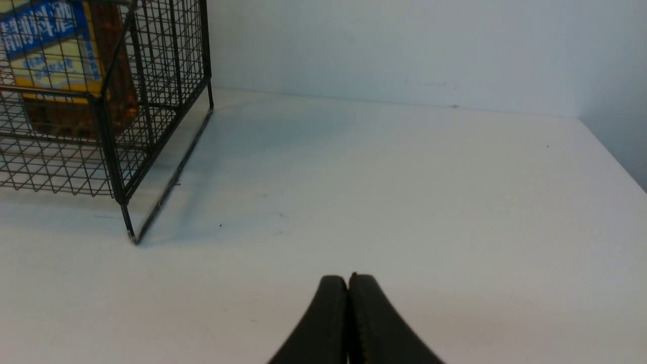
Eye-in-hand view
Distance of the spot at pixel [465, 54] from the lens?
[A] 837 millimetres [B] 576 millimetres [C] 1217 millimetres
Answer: B
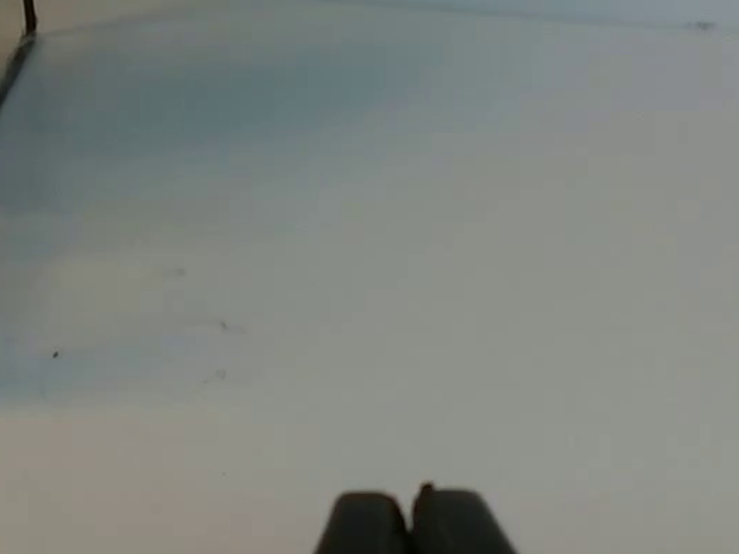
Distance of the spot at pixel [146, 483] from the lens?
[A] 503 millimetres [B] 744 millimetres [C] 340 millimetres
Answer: C
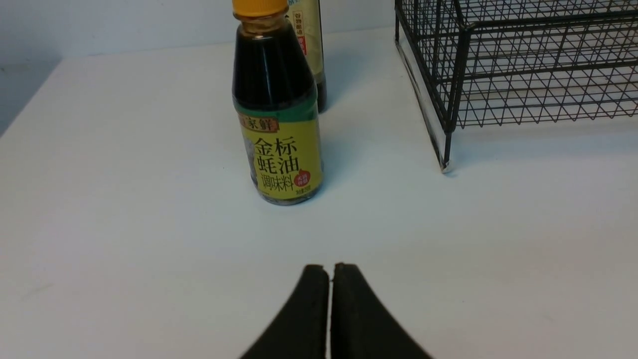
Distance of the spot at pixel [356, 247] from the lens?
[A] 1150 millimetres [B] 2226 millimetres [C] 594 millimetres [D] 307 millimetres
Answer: D
